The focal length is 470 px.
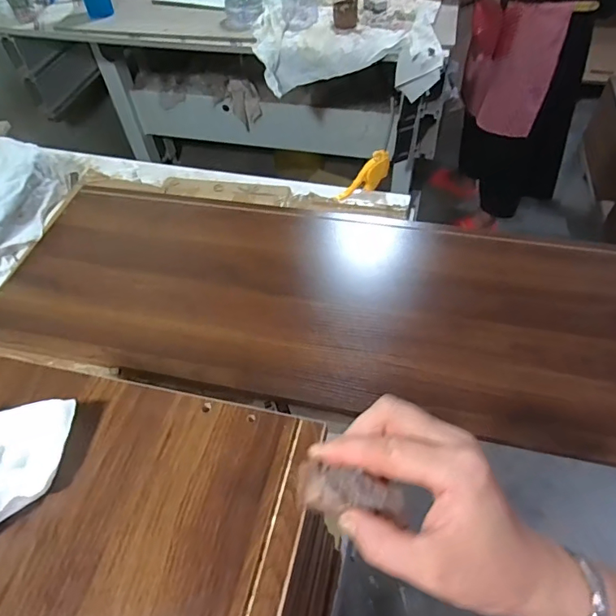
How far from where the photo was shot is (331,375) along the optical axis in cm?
62.5

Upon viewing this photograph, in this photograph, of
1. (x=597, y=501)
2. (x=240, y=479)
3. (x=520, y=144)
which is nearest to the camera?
(x=240, y=479)

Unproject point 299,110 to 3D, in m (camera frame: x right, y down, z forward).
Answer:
(-0.031, -0.722, 1.741)

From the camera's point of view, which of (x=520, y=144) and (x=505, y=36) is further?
(x=520, y=144)

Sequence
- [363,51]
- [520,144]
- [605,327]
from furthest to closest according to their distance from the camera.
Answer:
[520,144] → [363,51] → [605,327]

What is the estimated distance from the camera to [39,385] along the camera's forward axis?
0.34 meters

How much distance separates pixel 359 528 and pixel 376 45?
3.879 ft

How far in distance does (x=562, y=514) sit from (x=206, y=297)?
125.6cm

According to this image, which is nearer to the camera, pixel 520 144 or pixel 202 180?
pixel 202 180

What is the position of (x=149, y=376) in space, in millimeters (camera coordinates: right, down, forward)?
(-216, 94, 650)

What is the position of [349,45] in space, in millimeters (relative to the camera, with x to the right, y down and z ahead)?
(101, -647, 1172)

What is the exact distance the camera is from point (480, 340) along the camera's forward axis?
0.64 metres

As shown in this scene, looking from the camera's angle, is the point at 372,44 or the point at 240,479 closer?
the point at 240,479

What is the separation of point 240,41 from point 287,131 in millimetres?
565

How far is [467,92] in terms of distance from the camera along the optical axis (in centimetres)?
156.3

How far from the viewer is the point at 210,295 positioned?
715 millimetres

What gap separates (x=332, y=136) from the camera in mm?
1733

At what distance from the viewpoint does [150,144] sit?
208.2 cm

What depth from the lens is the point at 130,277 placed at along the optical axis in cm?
73.7

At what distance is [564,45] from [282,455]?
57.52 inches

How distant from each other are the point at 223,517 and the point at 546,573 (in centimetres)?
17.4

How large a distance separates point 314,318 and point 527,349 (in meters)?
0.29

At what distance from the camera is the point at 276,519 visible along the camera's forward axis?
10.55 inches
